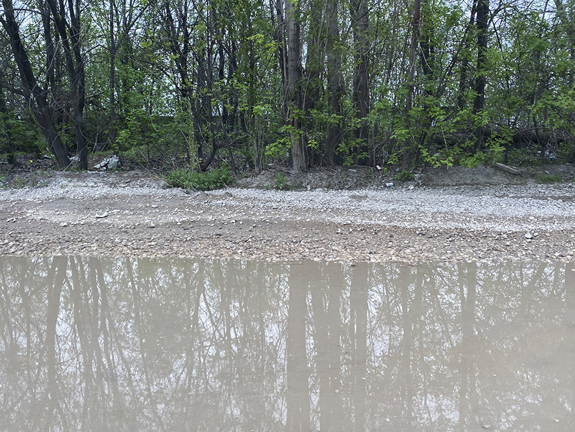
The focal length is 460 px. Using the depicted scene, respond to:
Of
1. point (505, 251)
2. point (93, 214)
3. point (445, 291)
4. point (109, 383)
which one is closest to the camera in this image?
point (109, 383)

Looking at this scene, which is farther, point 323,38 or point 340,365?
point 323,38

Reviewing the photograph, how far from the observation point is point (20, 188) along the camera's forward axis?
11.5 metres

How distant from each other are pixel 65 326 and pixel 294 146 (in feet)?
24.3

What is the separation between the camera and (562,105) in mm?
9237

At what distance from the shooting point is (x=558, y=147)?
1105 centimetres

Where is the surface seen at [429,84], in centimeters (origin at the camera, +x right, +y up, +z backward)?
(300, 277, -988)

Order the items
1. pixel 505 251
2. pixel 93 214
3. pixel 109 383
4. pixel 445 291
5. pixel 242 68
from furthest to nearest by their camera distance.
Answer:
pixel 242 68, pixel 93 214, pixel 505 251, pixel 445 291, pixel 109 383

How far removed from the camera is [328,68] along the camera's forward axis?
10.9 metres

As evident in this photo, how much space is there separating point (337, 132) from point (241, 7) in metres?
3.66

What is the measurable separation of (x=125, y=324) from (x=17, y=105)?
1106cm

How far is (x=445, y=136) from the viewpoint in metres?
10.5

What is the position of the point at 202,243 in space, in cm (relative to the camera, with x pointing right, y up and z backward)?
(-144, -46, -780)

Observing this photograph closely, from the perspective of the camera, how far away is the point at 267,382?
3.94 m

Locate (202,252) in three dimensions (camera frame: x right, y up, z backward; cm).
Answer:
(-138, -60, -749)

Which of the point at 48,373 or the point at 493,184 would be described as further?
the point at 493,184

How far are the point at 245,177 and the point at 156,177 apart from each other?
2.41m

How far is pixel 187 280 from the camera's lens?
21.5 ft

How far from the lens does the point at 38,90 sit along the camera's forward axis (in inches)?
502

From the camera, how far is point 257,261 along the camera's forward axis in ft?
23.2

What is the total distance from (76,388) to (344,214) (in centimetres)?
593

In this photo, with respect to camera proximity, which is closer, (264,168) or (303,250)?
(303,250)

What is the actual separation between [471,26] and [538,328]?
7382 mm
